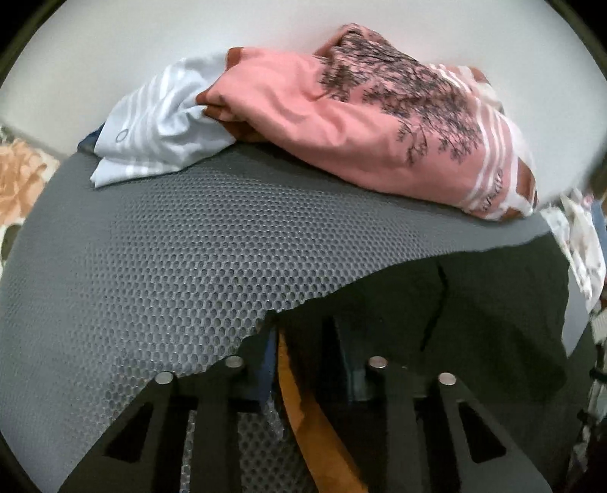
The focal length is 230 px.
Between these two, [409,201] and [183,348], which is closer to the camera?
[183,348]

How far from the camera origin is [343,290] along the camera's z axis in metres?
0.14

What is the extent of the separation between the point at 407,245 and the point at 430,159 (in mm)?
84

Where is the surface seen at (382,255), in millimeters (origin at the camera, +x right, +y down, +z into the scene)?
(60, -1, 176)

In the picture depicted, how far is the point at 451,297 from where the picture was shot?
5.90 inches

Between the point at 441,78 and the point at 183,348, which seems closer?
the point at 183,348

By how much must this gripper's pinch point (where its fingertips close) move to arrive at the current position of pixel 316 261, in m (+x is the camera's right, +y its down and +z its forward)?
(0.008, -0.031, 0.027)

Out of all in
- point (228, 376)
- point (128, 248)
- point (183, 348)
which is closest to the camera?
point (228, 376)

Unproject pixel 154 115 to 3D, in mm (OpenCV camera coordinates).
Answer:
(-129, -120, 142)

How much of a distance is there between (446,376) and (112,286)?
177 millimetres

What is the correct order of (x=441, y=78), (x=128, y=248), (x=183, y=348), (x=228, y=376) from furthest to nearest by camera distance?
(x=441, y=78) > (x=128, y=248) > (x=183, y=348) > (x=228, y=376)

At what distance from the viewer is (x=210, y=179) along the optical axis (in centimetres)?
18.0

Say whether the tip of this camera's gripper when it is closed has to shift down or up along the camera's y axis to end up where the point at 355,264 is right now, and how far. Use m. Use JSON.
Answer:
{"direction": "up", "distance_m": 0.029}

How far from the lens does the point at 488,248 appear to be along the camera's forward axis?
0.23 meters

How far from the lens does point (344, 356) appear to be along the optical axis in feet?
0.26

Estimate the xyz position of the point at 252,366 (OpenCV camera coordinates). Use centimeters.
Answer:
(-1.9, 3.8, 7.3)

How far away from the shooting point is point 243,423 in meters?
0.09

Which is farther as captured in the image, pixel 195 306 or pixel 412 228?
pixel 412 228

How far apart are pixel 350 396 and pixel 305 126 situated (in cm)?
17.5

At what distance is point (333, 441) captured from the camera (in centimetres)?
8.4

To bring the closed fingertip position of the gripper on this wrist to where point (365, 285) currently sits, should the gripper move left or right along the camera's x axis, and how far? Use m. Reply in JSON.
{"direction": "right", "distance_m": 0.039}

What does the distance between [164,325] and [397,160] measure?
21.2cm

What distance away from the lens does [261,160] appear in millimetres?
209

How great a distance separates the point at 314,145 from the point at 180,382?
0.17 meters

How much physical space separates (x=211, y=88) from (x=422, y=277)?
222 millimetres

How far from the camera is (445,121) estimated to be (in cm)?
17.1

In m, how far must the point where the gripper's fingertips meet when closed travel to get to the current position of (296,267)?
0.04
